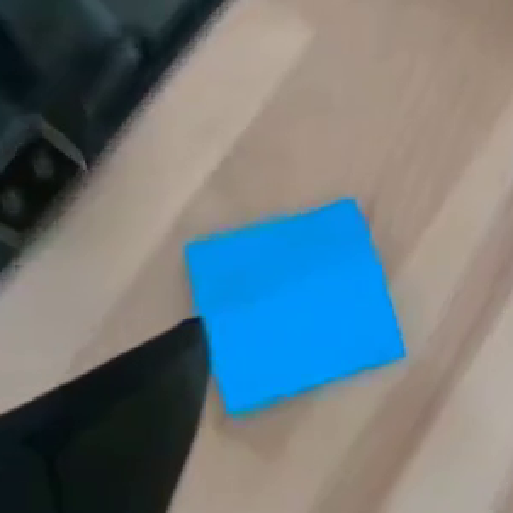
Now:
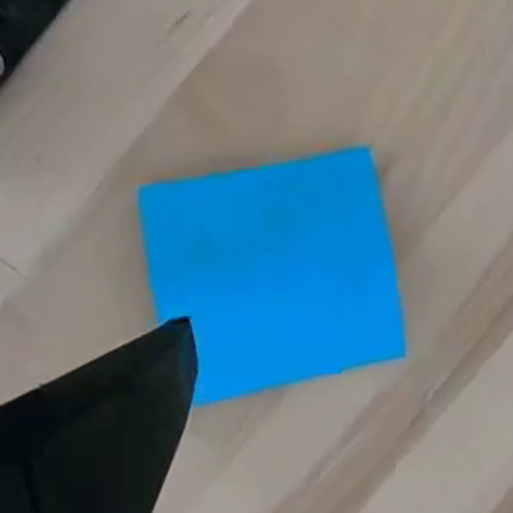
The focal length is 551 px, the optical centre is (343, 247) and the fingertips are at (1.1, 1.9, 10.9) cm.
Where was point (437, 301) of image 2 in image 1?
[424, 311]
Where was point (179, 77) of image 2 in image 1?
[211, 165]
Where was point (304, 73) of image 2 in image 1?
[302, 153]
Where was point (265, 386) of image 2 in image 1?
[299, 389]
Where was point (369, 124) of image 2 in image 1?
[353, 183]
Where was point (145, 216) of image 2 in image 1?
[191, 265]
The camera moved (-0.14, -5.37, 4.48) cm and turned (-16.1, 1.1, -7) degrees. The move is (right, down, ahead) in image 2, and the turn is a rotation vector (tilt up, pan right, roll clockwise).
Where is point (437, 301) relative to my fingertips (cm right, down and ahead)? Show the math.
Same point in image 1: (424, 311)
Lens distortion: small
With the camera's turn undone = (424, 311) rotated by (16.1, -1.1, 7) degrees = (415, 164)
Parallax in y = 164 − 301 = -137 px
Pixels from centre = 164 − 247 = -83 px
Depth = (focal length × move down − pixels from centre × move ahead) / parallax = (551 × (-5.37) − (-83) × 4.48) / (-137) = (-2958.87 − (-371.84)) / (-137) = -2587.03 / (-137) = 18.9 cm
Right of the camera = (x − centre x) × depth / focal length = (437 − 343) × 18.9 / 551 = 3.2 cm
Down from the camera = (y − centre y) × depth / focal length = (301 − 247) × 18.9 / 551 = 1.9 cm
Offset = (right, down, depth) − fingertips = (3.2, 1.9, 18.9) − (1.1, 1.9, 10.9) = (2.1, 0.0, 8.0) cm
If I closed now, would that point be between the fingertips? no
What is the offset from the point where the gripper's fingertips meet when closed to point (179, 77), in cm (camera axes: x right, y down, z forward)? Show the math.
Same point in image 1: (211, 165)
Lens distortion: small
With the camera's turn undone = (211, 165) rotated by (16.1, -1.1, 7) degrees = (209, -24)
Parallax in y = -24 − 77 = -101 px
Pixels from centre = -24 − 247 = -271 px
Depth = (focal length × move down − pixels from centre × move ahead) / parallax = (551 × (-5.37) − (-271) × 4.48) / (-101) = (-2958.87 − (-1214.08)) / (-101) = -1744.79 / (-101) = 17.3 cm
Right of the camera = (x − centre x) × depth / focal length = (179 − 343) × 17.3 / 551 = -5.1 cm
Down from the camera = (y − centre y) × depth / focal length = (77 − 247) × 17.3 / 551 = -5.3 cm
Offset = (right, down, depth) − fingertips = (-5.1, -5.3, 17.3) − (1.1, 1.9, 10.9) = (-6.2, -7.2, 6.4) cm
If I closed now, would that point be between the fingertips? no
